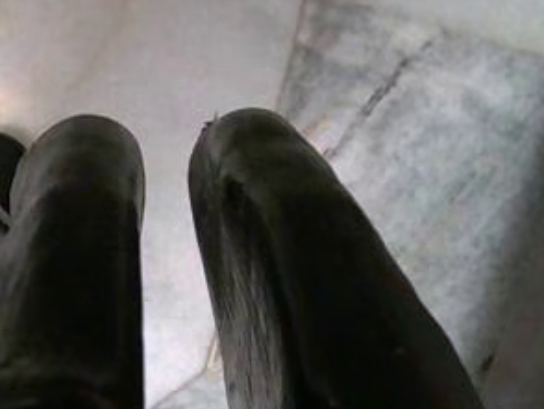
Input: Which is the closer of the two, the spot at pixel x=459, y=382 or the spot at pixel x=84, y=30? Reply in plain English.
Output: The spot at pixel x=459, y=382 is closest.
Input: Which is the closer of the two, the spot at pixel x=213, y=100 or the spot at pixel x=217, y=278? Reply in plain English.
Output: The spot at pixel x=217, y=278 is closest.
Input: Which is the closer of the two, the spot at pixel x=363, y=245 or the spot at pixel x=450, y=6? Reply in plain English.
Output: The spot at pixel x=363, y=245 is closest.
